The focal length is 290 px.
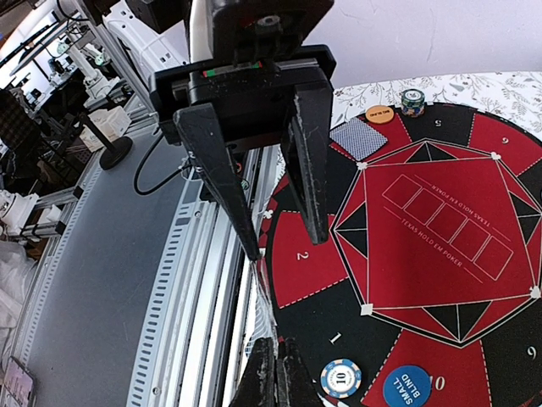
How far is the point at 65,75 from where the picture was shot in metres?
2.679

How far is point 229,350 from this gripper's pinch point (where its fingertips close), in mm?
260

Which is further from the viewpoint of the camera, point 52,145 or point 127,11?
point 52,145

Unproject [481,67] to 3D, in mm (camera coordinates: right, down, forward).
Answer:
(463, -297, 475)

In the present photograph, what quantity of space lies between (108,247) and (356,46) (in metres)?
0.632

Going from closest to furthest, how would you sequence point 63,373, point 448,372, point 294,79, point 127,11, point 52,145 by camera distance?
point 294,79 → point 448,372 → point 127,11 → point 63,373 → point 52,145

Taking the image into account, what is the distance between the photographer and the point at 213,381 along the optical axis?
11.46 inches

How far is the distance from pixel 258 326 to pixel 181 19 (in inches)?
12.75

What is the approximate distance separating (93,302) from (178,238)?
20.5 cm

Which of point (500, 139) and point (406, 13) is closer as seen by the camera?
point (500, 139)

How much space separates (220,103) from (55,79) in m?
3.943

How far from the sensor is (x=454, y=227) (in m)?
0.299

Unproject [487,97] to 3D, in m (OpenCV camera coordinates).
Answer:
(0.386, -0.188, 0.396)

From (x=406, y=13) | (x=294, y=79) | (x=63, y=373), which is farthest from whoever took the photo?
(x=406, y=13)

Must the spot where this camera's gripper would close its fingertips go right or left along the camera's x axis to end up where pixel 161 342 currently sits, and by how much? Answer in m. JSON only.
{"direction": "left", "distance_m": 0.151}

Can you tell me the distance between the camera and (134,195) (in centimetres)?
55.5

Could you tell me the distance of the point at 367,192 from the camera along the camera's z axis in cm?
37.2

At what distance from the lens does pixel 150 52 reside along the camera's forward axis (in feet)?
1.146

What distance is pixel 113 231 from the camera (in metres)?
0.514

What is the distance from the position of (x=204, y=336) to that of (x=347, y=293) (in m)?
0.183

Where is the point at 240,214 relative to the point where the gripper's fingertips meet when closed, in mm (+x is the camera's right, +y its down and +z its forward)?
(-16, -46, 37)

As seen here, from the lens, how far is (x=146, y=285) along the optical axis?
0.407 metres

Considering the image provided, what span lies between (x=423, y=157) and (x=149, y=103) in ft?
2.080

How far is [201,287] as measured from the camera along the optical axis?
14.73 inches

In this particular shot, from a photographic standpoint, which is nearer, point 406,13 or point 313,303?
point 313,303

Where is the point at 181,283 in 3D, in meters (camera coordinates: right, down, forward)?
(-0.129, 0.116, 0.387)

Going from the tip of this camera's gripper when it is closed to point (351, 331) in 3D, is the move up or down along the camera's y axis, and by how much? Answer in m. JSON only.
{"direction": "down", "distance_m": 0.085}
